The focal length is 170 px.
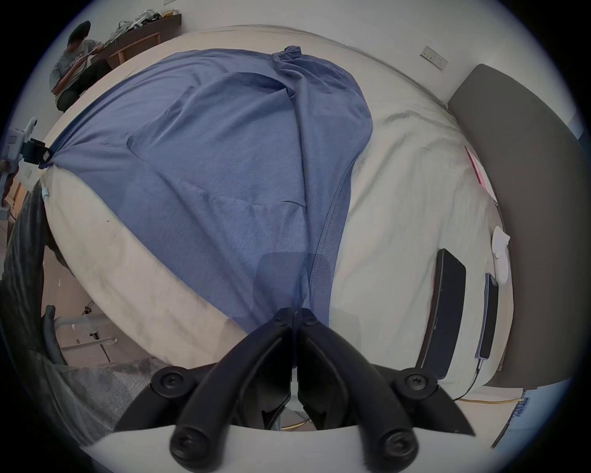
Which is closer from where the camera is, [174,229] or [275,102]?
[174,229]

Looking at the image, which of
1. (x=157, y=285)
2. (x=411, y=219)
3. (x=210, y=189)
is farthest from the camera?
(x=411, y=219)

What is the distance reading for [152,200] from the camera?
0.133 meters

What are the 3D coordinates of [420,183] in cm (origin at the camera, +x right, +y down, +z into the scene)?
(18.1, -7.6, 20.3)

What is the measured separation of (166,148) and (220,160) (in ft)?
0.274

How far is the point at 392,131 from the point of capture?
0.236 meters

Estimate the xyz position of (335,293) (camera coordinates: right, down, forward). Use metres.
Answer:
(0.032, 0.045, 0.134)

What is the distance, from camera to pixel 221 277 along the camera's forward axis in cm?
12.6

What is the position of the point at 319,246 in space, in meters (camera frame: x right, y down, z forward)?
(0.020, 0.008, 0.141)

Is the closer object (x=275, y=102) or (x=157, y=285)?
(x=157, y=285)

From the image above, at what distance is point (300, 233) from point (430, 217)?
18.0cm

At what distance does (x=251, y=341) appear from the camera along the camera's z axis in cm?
6.9

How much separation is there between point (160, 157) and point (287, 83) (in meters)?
0.221

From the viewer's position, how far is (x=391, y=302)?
0.139 m

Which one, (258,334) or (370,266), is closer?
(258,334)

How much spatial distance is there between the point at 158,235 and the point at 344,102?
0.310 metres

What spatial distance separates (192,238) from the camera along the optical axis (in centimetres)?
13.1

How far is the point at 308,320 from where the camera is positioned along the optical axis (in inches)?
3.47

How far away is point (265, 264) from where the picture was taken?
0.436 ft

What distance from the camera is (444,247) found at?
0.576 ft

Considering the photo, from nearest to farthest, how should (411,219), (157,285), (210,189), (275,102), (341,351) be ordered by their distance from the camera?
(341,351) → (157,285) → (210,189) → (411,219) → (275,102)

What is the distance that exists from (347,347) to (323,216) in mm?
109
